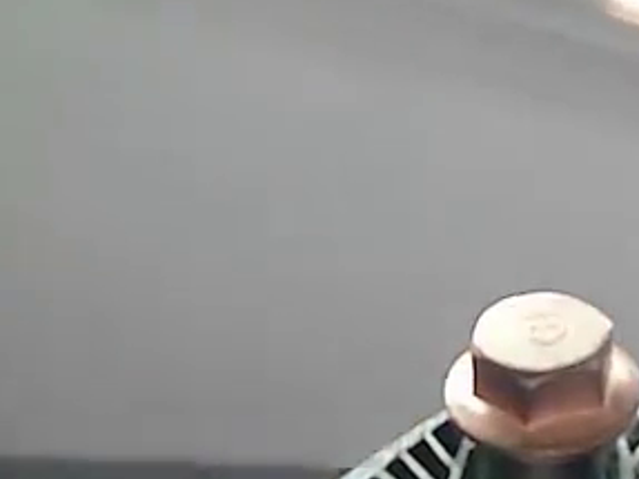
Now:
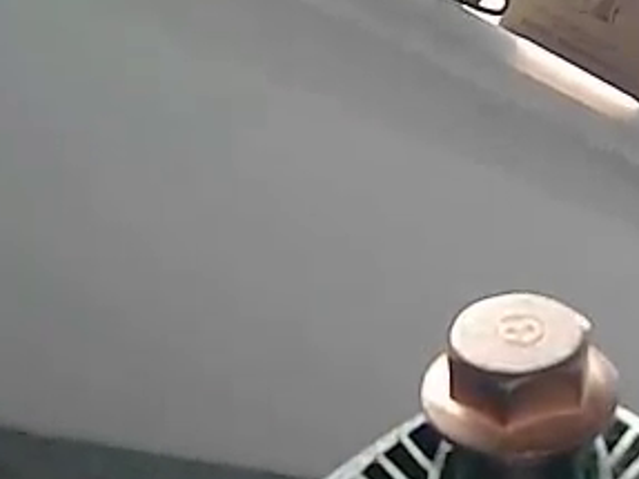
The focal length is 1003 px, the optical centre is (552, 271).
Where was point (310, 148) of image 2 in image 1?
[420, 138]
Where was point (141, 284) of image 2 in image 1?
[281, 299]
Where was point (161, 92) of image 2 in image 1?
[266, 109]
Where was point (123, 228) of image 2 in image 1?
[255, 248]
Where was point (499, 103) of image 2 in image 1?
[604, 57]
